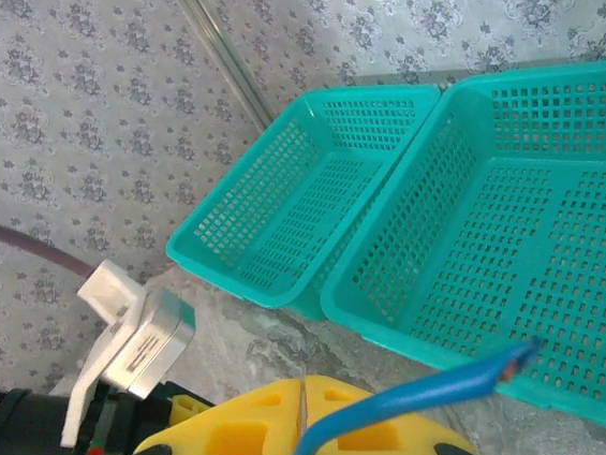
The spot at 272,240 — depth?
Approximately 64.3 cm.
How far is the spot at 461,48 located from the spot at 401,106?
My estimate is 9.9 cm.
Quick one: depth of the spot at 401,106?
Maybe 57.4 cm.
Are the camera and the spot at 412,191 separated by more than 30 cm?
yes
